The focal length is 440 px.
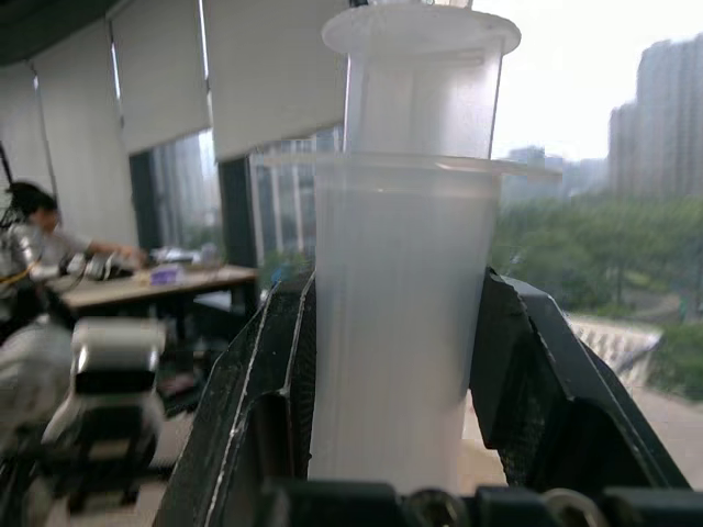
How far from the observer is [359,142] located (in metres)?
0.082

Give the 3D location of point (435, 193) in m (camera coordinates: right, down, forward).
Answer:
(0.016, -0.012, 0.075)

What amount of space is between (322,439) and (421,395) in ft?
0.079

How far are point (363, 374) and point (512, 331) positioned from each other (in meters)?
0.030

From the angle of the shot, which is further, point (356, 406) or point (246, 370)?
point (356, 406)

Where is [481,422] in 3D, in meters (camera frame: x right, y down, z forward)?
(0.026, 0.030, 0.081)

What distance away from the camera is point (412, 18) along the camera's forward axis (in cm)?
7.4

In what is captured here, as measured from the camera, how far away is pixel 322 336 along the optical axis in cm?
8.7

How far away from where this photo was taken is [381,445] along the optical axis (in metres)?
0.091

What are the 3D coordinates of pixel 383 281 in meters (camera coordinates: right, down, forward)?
(0.007, 0.003, 0.079)

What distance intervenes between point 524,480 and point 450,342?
27mm

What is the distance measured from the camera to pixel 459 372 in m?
0.088

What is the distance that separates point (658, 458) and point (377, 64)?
7.5 centimetres

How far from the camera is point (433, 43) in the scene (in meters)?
0.075

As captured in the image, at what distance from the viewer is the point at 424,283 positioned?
0.079 meters

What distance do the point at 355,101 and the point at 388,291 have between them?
0.037m

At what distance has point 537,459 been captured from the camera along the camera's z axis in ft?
0.208

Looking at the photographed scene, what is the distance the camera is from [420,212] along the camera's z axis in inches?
2.98

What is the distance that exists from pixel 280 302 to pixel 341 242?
0.016m
